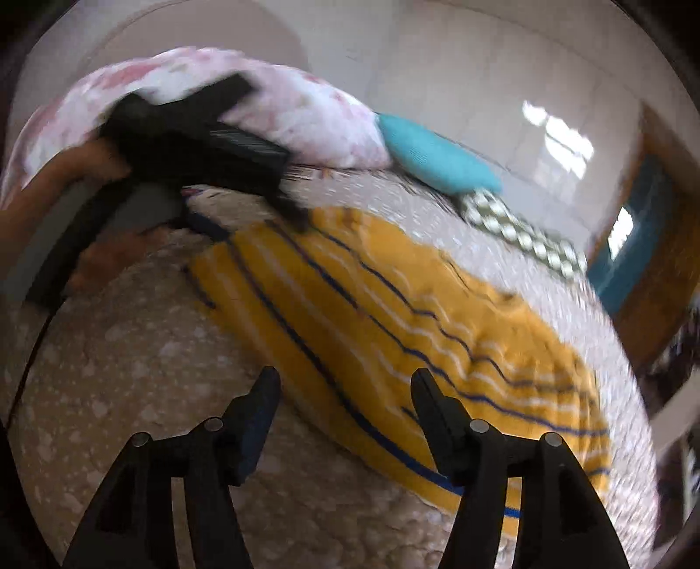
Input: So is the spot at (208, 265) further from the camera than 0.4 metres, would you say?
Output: no
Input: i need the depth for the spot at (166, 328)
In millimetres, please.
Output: 157 millimetres or so.
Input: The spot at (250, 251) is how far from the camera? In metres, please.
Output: That's 0.20 metres.
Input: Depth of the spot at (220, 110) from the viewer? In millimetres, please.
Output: About 116 millimetres.
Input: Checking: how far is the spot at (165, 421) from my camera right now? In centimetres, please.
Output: The spot at (165, 421) sits about 11 centimetres away.
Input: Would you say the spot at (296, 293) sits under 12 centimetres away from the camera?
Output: no
